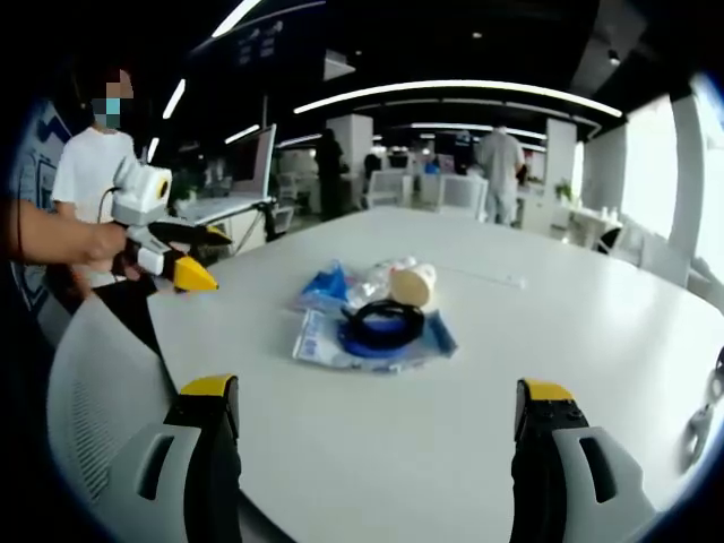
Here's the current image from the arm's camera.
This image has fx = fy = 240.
Given the spot at pixel (303, 189) and the spot at pixel (250, 377), the farther one from the lens is the spot at pixel (303, 189).
The depth of the spot at pixel (341, 344) is 31.7 centimeters.
The depth of the spot at pixel (422, 85) is 315.5 centimeters.
In camera coordinates, the spot at pixel (221, 316) has a depth of 36.8 centimeters.
In this image, the depth of the spot at pixel (493, 282) is roughly 48.4 centimeters.
The 3D distance between the spot at pixel (221, 316) and the spot at pixel (498, 299) comes to 52.5 centimeters.
